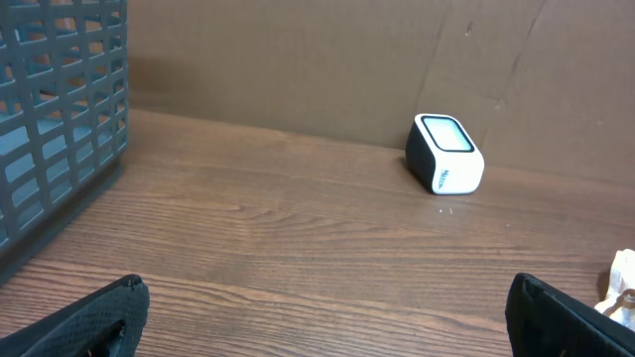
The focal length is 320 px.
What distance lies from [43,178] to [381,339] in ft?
1.031

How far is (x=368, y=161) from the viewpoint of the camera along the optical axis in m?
0.566

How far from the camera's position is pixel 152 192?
0.396 metres

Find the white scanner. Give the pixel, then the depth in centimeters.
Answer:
(447,158), 47.6 centimeters

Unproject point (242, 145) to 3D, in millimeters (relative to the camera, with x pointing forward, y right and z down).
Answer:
(548, -130, -59)

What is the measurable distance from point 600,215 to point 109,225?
0.702 meters

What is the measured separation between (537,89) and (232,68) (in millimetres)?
547

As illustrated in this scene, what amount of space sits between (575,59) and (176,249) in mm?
671

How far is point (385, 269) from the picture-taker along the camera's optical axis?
34.3 centimetres

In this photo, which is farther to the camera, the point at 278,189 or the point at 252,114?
the point at 252,114

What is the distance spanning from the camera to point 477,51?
0.542m

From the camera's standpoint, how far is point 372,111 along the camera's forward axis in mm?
608

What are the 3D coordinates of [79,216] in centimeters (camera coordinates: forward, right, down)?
(34.1, -25.6, 3.9)

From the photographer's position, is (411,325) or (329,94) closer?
(411,325)

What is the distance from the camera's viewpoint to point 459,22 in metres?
0.522

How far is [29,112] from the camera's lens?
0.239 meters

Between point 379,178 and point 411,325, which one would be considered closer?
point 411,325

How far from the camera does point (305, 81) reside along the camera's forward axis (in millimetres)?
592
